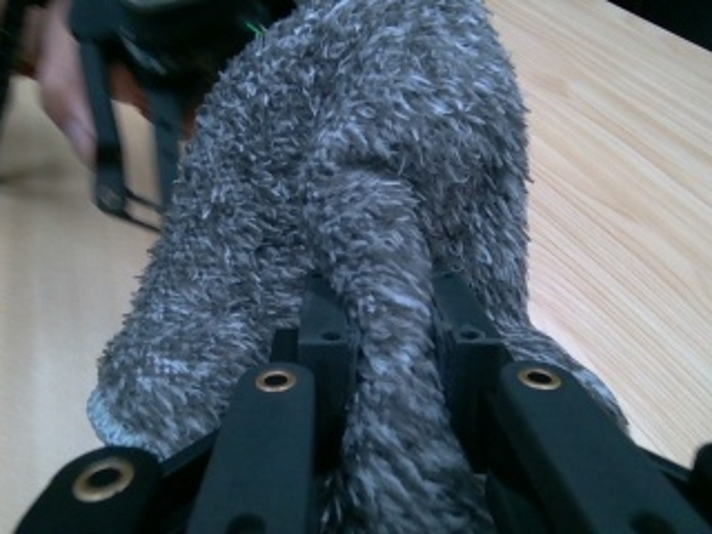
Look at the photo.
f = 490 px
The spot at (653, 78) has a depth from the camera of 417 mm.
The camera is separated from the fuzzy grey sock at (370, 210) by 90 mm.
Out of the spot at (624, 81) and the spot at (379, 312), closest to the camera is the spot at (379, 312).
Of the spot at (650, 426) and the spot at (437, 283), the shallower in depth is the spot at (437, 283).
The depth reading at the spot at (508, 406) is 67 mm.
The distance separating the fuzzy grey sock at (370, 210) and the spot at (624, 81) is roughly 419 mm.
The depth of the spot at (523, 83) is 404 mm.
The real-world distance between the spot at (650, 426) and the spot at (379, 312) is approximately 186 mm.
